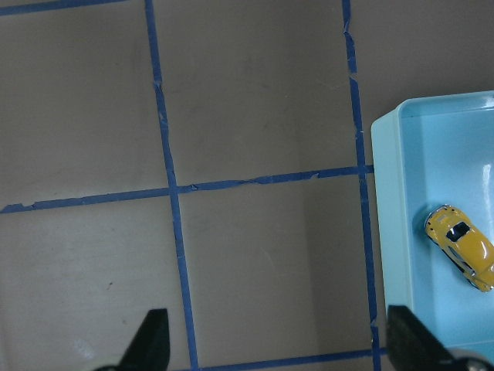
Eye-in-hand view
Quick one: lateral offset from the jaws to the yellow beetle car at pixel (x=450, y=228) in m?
0.225m right

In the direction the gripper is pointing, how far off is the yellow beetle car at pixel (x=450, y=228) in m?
0.262m

